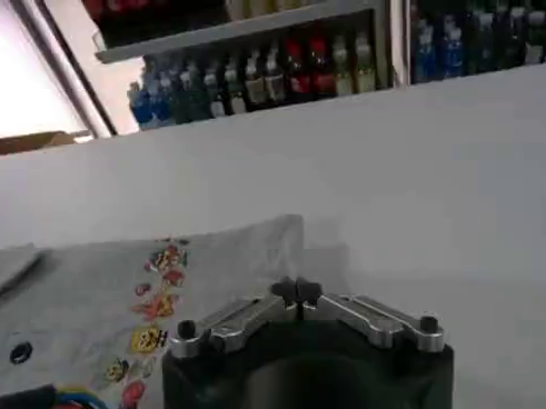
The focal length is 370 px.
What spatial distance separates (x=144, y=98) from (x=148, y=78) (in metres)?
0.126

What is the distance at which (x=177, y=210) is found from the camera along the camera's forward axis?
13.79 inches

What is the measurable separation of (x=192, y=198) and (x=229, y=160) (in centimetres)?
6.3

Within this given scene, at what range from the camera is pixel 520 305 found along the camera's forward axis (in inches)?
8.03

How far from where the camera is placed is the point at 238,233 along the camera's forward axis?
301mm

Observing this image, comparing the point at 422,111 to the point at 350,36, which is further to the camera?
the point at 350,36

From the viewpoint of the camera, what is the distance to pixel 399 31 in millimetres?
978

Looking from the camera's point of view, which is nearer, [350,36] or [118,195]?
[118,195]

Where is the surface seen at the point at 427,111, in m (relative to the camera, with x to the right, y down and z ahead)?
(0.160, -0.096, 0.376)

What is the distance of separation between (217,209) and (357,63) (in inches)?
38.56

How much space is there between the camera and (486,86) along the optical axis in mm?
388

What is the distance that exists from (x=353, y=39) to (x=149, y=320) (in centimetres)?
119.6

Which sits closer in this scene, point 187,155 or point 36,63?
point 187,155

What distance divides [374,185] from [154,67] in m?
1.371

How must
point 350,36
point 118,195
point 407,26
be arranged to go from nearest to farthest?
point 118,195
point 407,26
point 350,36

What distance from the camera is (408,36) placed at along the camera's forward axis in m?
0.981

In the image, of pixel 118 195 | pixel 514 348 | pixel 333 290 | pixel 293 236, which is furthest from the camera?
pixel 118 195

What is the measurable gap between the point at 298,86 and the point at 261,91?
124mm

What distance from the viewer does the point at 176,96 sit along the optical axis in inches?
50.05

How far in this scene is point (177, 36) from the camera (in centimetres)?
112.9

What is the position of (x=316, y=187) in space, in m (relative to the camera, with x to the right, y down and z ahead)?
(0.039, -0.015, 0.327)

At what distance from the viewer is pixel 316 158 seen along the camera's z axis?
360 mm

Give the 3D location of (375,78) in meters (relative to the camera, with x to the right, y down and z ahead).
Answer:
(0.327, -0.402, 1.167)
